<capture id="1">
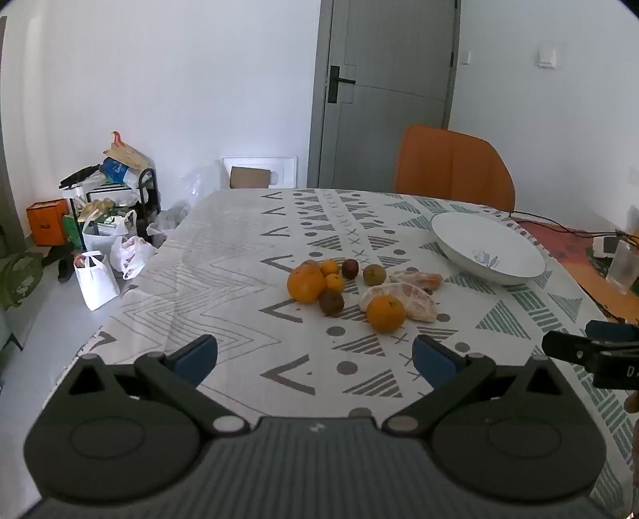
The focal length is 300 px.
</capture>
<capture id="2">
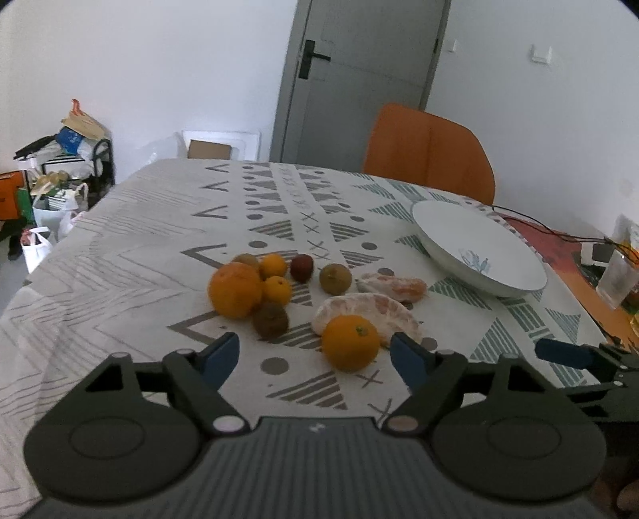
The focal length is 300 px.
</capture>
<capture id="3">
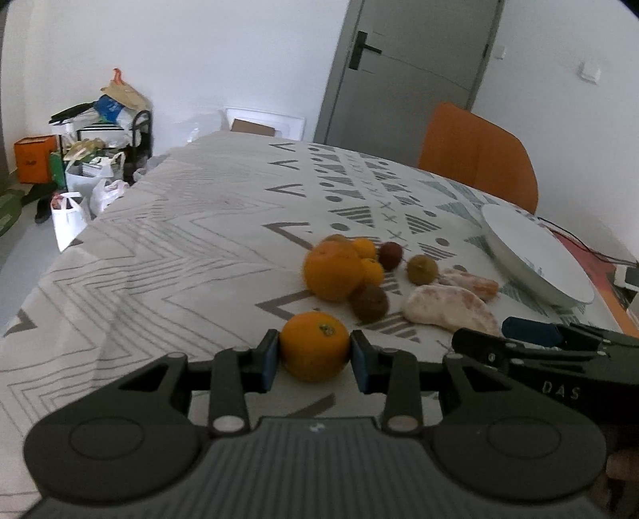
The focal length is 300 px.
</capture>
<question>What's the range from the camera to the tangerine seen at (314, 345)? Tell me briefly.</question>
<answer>Approximately 13.3 centimetres.</answer>
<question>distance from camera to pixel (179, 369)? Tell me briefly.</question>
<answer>8.3 centimetres.</answer>
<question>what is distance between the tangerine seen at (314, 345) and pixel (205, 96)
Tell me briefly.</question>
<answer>About 173.4 centimetres.</answer>
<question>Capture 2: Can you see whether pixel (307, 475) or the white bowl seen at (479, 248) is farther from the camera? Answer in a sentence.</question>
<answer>The white bowl seen at (479, 248) is the more distant one.</answer>
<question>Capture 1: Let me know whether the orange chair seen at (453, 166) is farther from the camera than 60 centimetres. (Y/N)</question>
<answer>Y.</answer>
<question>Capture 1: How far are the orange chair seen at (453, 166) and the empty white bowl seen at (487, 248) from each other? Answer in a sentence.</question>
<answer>It's about 55.8 centimetres.</answer>
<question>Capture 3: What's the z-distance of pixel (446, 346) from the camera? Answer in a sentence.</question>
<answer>Pixel (446, 346) sits about 20.0 centimetres away.</answer>
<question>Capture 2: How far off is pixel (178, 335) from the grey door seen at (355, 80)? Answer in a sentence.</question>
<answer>The distance is about 170.2 centimetres.</answer>
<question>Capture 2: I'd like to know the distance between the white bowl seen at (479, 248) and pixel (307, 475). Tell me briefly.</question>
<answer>Best guess: 42.3 centimetres.</answer>
